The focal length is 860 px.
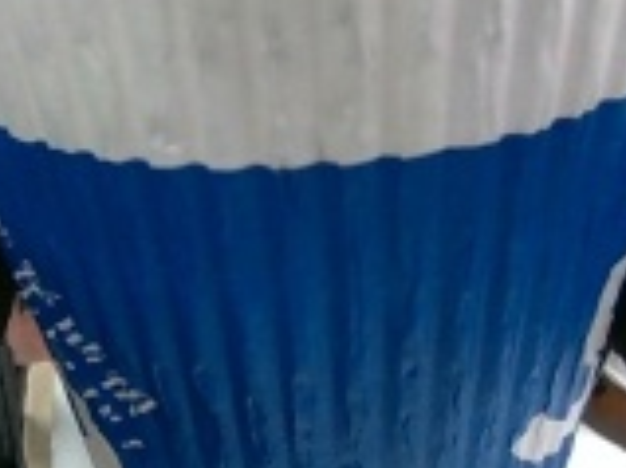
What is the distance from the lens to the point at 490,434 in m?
0.085

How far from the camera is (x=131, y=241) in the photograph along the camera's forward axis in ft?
0.219

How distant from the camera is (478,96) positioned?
59 millimetres

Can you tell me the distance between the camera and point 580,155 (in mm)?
68

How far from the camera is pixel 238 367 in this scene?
7.4 cm

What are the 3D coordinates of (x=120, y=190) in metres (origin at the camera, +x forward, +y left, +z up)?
(0.064, 0.015, 0.003)

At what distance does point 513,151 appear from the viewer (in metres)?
0.063

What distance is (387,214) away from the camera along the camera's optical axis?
0.063 meters

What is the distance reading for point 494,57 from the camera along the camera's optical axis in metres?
0.057

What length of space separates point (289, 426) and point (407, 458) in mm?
12

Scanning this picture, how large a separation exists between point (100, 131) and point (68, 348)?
0.099 feet

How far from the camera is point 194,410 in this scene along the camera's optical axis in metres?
0.079

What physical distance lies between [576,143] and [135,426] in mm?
49

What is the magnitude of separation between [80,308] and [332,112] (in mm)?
33

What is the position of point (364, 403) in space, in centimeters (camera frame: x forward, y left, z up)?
(7.6, -0.4, -1.5)

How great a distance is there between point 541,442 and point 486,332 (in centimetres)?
2.4

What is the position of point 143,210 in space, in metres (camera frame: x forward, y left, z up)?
(0.064, 0.013, 0.002)
